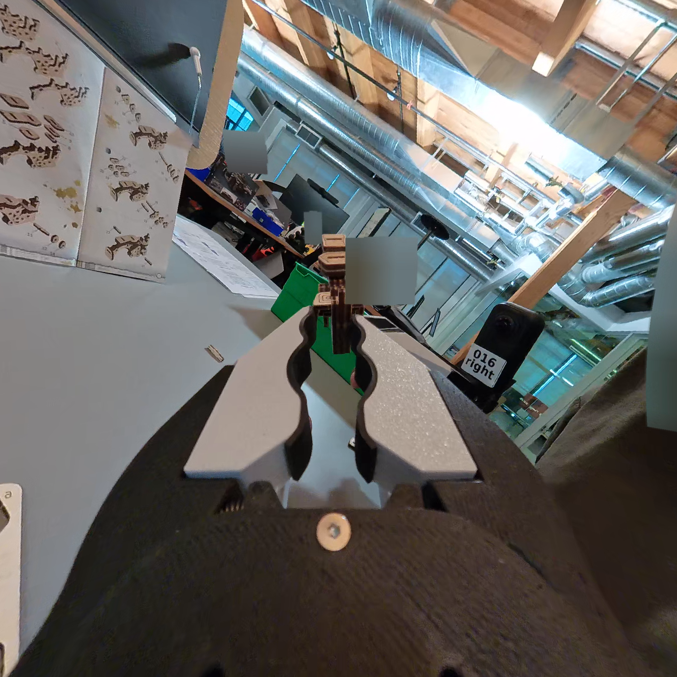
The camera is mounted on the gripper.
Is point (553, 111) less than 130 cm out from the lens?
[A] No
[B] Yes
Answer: [A]
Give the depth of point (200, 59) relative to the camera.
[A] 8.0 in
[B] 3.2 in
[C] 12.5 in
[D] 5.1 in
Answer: [C]
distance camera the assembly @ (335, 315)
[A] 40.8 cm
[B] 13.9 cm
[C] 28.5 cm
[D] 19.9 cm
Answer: [B]
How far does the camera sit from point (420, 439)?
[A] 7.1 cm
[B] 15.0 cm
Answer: [A]
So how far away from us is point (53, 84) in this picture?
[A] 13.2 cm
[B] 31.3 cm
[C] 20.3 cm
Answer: [C]
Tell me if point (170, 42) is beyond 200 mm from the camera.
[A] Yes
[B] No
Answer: [A]
